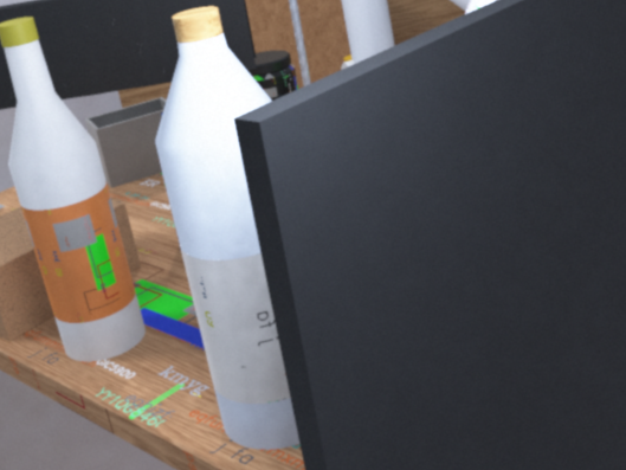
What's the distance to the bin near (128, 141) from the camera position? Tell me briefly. That's 126.9 centimetres.
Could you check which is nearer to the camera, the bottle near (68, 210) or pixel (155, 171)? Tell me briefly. It looks like the bottle near (68, 210) is nearer.
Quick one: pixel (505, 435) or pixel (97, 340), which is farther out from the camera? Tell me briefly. Looks like pixel (97, 340).
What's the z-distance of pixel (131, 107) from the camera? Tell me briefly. The camera is 132.4 centimetres from pixel (131, 107).
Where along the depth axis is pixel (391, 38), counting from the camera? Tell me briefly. The depth is 103.6 centimetres.
